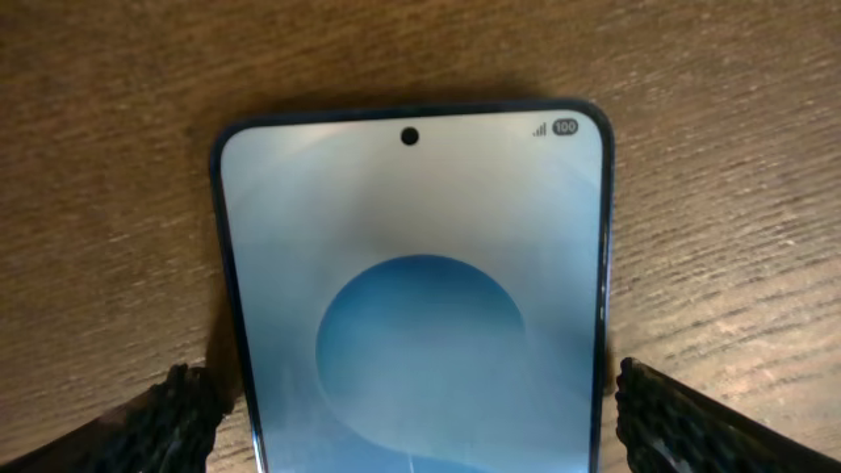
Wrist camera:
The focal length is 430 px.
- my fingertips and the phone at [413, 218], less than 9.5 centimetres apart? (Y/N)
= Y
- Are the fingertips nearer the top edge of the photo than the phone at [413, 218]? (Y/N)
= N
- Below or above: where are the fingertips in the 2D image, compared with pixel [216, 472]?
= above
